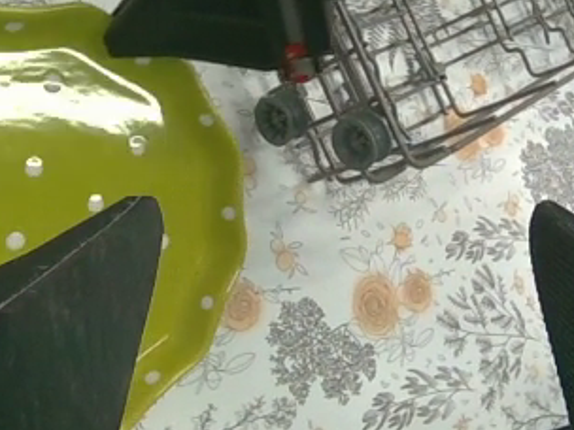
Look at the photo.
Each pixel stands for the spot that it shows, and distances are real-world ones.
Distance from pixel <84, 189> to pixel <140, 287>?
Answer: about 205 mm
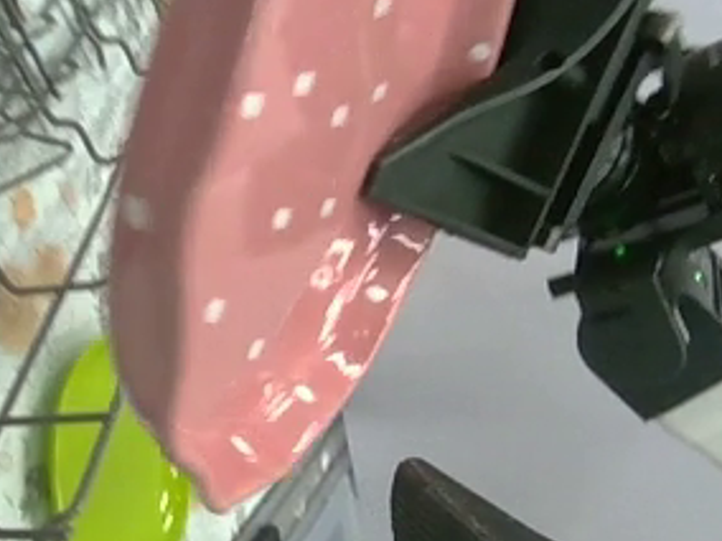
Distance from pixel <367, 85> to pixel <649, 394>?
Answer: about 254 mm
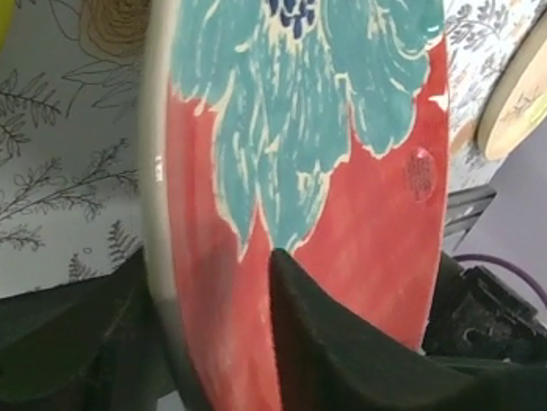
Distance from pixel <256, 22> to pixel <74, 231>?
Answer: about 104 mm
